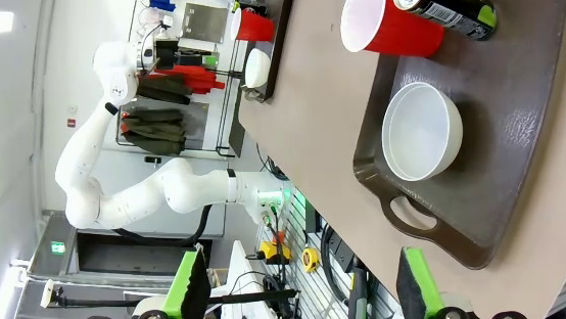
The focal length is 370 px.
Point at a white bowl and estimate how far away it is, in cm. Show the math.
Pixel: (422, 122)
Opposite edges: (422, 83), (422, 179)
Span in the image = 179 - 83 = 96 px
Real span ~ 11.2 cm
Depth = focal length * real span / span in the image = 370 * 11.2 / 96 = 43.2 cm
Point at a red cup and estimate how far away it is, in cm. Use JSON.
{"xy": [249, 27], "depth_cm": 100.1}
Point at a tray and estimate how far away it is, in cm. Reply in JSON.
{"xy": [498, 80], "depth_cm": 35.7}
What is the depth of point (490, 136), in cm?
36.4
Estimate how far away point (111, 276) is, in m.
4.229
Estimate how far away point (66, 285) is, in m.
3.483
